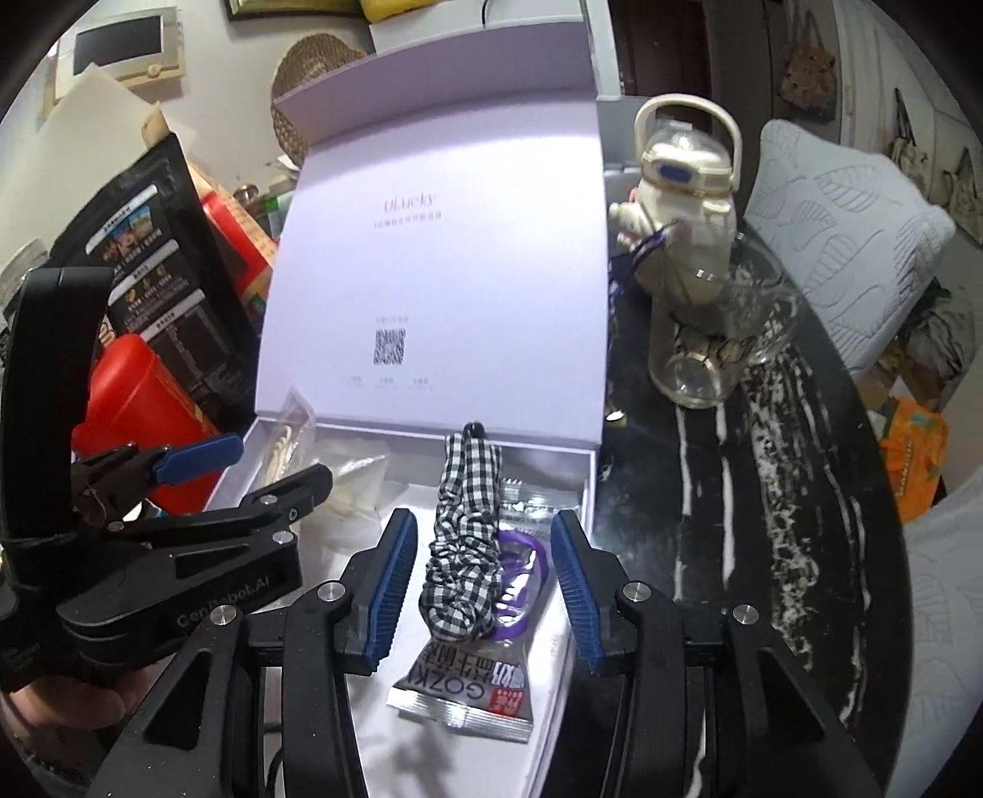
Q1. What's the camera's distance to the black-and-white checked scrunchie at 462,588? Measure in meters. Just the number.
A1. 0.135

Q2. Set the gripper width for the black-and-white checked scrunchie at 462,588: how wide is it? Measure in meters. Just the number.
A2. 0.026

